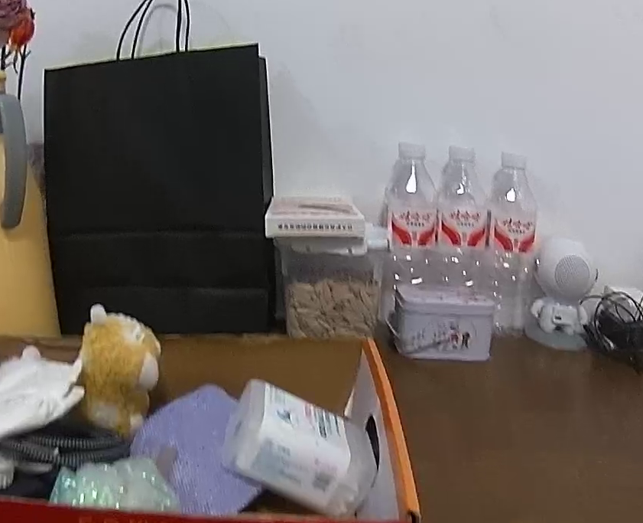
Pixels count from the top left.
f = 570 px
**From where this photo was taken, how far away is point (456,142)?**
Somewhere near 0.693 m.

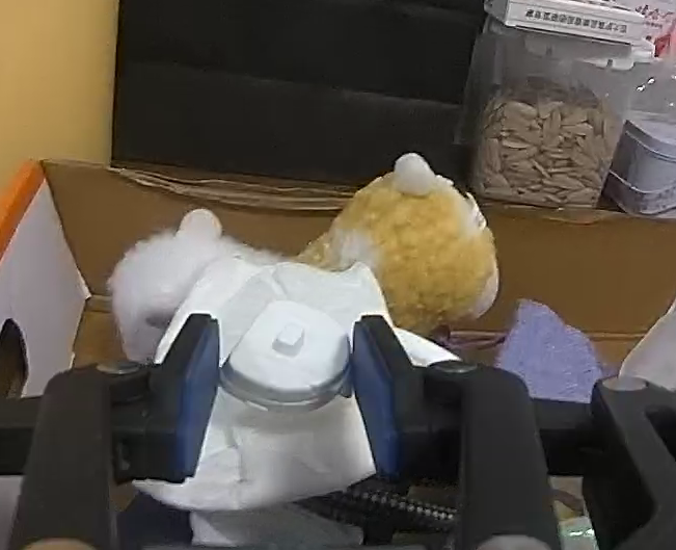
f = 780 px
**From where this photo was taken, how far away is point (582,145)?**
Somewhere near 0.506 m.

